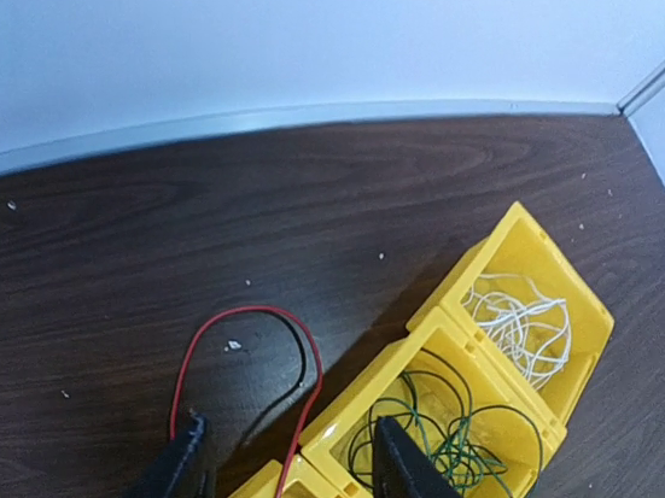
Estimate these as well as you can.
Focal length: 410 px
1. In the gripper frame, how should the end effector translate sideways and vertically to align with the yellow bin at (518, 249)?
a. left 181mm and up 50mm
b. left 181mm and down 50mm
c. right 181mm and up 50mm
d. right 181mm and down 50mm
d. right 181mm and down 50mm
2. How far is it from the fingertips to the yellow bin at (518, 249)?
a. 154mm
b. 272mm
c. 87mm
b. 272mm
